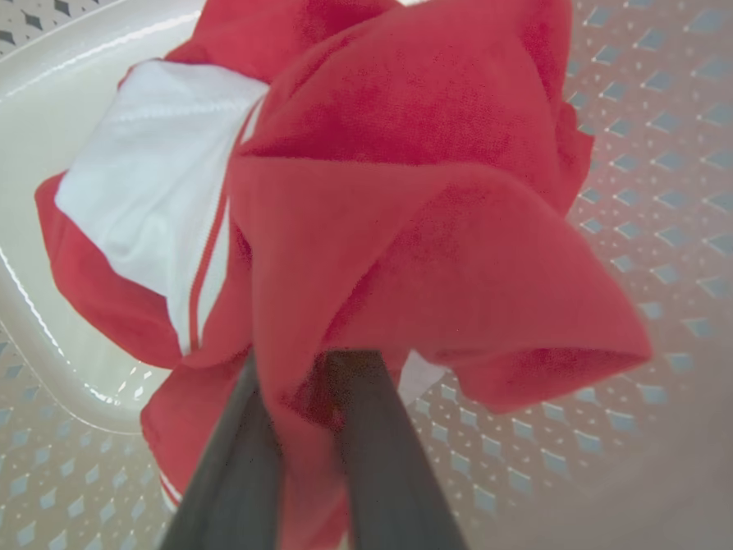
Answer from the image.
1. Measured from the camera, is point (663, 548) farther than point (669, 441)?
No.
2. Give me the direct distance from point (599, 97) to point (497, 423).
13.5 cm.
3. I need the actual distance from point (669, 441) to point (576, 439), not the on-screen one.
2.6 cm.
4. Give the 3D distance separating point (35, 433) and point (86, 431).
2.2 cm.
